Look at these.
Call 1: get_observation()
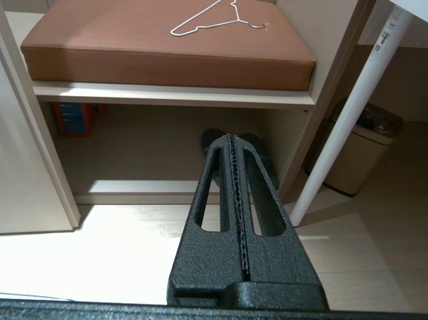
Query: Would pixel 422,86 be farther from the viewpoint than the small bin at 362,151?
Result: Yes.
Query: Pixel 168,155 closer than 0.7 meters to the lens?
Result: No.
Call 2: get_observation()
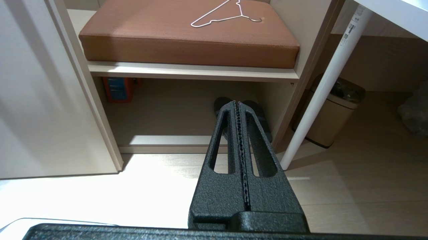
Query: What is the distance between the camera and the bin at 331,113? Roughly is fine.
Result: 0.95 meters.
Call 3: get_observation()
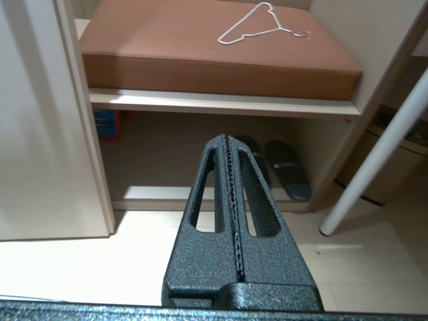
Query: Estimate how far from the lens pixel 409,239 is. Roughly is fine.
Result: 1.01 meters.
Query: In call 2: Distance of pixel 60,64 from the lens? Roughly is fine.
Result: 0.53 meters.
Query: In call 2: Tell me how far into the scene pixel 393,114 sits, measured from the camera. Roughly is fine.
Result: 1.29 meters.
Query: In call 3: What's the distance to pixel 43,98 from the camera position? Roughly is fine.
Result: 0.52 meters.
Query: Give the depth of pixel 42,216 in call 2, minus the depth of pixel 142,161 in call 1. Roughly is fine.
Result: -0.28 meters.
